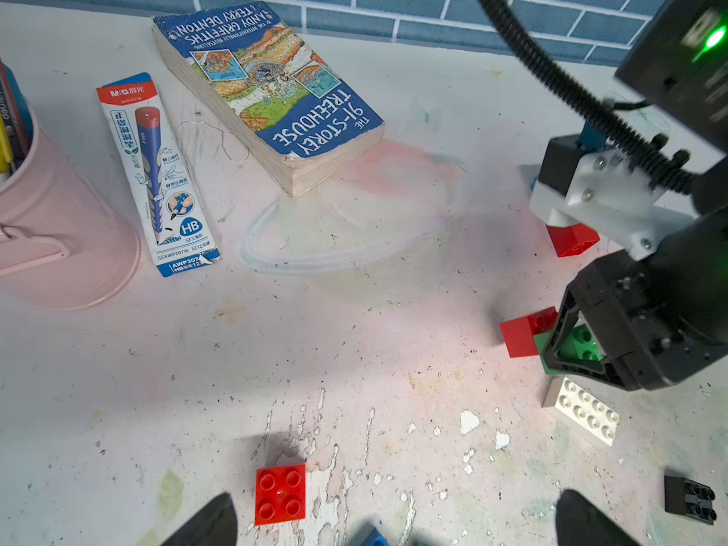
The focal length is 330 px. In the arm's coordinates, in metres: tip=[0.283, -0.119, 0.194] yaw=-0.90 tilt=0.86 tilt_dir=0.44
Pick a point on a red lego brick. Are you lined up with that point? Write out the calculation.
Red lego brick: pixel (282, 481)
Where the gripper would land if lowered straight down: (339, 462)
Offset right in the picture ≈ -0.041 m
Offset up in the picture ≈ -0.008 m
Picture right, in the arm's axes = (cos(yaw), sin(yaw)) = (cos(-0.90), sin(-0.90)) = (0.622, -0.783)
Picture up, in the arm's axes = (-sin(yaw), cos(yaw)) = (0.783, 0.622)
Move = offset right × picture right + offset up × picture up = -0.041 × (0.622, -0.783) + (-0.008) × (0.783, 0.622) = (-0.032, 0.027) m
Target = tip + move = (0.283, -0.119) + (-0.032, 0.027) = (0.251, -0.092) m
Length of the move = √((-0.032)² + 0.027²) = 0.042 m
Lined up (within 0.02 m)? 0.042 ≥ 0.02, so no
